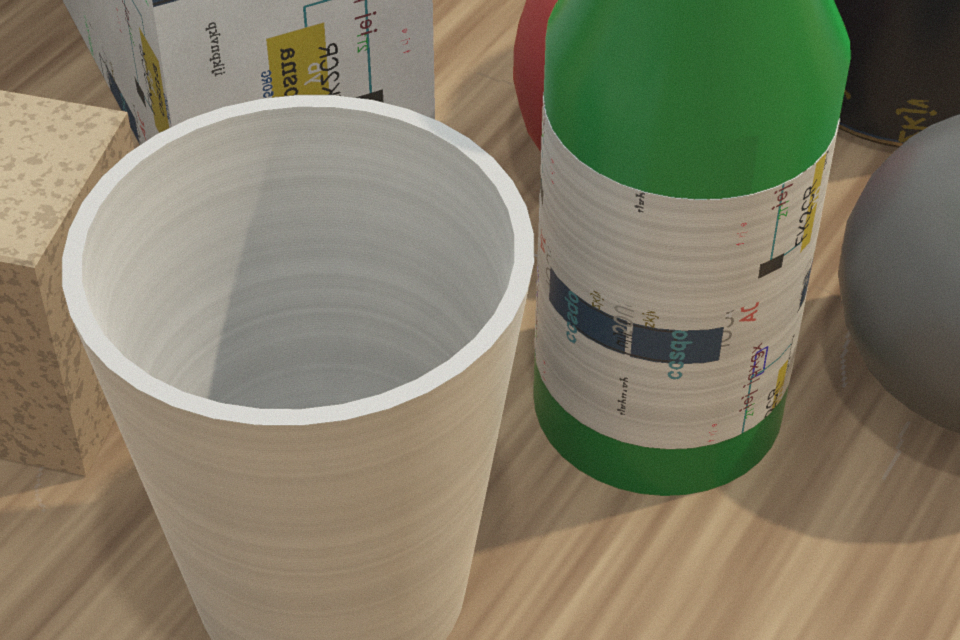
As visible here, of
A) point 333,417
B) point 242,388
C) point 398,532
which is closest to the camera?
point 333,417

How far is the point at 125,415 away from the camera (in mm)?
281

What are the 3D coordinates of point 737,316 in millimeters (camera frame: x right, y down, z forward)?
(47, -1, 331)

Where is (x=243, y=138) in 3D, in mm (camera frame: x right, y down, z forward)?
(-40, -31, 312)

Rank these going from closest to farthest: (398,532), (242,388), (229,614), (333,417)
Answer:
(333,417) → (398,532) → (229,614) → (242,388)

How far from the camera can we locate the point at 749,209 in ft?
1.02

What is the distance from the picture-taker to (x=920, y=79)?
0.42 metres

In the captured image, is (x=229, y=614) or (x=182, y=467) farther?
(x=229, y=614)

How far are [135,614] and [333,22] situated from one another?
133 millimetres

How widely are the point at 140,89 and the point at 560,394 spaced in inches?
4.96

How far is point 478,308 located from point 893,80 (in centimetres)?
15.4

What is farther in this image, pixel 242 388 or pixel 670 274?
pixel 242 388

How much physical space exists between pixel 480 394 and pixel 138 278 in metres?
0.07

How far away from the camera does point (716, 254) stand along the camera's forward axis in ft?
1.04

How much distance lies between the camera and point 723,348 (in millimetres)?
337

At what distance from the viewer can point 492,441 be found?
0.30 m

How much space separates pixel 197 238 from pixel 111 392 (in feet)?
0.15

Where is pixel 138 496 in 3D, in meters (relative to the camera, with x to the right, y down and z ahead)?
(-0.069, 0.036, 0.367)

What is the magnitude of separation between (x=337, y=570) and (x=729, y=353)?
3.45 inches

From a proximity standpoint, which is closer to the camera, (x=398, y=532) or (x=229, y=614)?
(x=398, y=532)

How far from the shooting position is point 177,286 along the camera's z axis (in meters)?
0.32

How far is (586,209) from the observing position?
1.053ft

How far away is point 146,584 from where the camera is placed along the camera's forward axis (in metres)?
0.35
